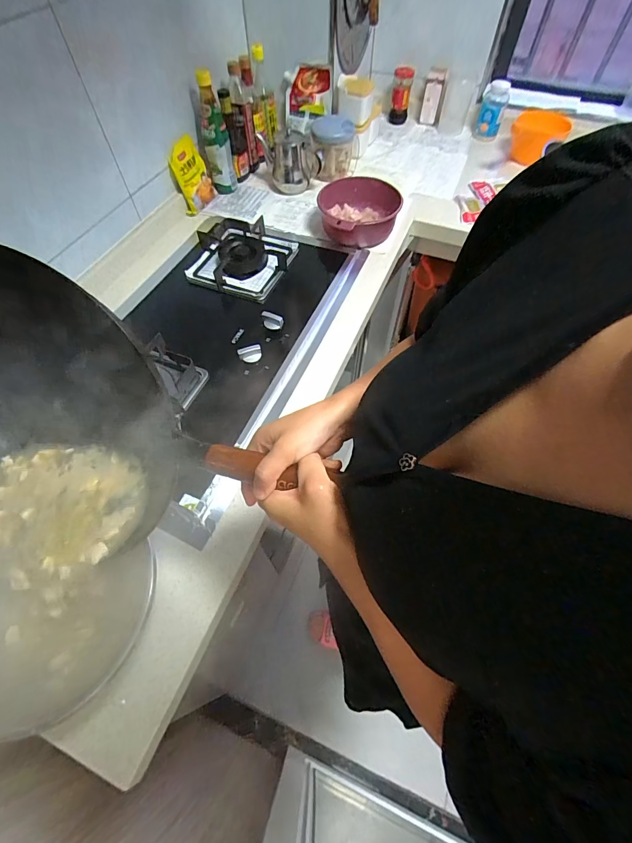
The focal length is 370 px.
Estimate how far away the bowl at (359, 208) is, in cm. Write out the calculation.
Edges: (317, 203), (403, 203)
Physical size ≈ 21.9 cm
Size in pixels = 403 - 317 = 86 px
Distance = focal length · physical size / size in pixels = 370 · 21.9 / 86 = 94.2 cm
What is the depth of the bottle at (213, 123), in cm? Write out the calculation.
Edges: (202, 68), (225, 194)
Physical size ≈ 32.8 cm
Size in pixels = √((225 - 202)² + (194 - 68)²) = 128 px
Distance = focal length · physical size / size in pixels = 370 · 32.8 / 128 = 94.8 cm
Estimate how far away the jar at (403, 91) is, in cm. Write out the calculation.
Edges: (405, 65), (395, 125)
Physical size ≈ 20.7 cm
Size in pixels = √((405 - 395)² + (125 - 65)²) = 61 px
Distance = focal length · physical size / size in pixels = 370 · 20.7 / 61 = 125.6 cm
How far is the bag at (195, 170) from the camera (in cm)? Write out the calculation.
Edges: (176, 139), (204, 207)
Physical size ≈ 19.1 cm
Size in pixels = √((204 - 176)² + (207 - 139)²) = 74 px
Distance = focal length · physical size / size in pixels = 370 · 19.1 / 74 = 95.5 cm
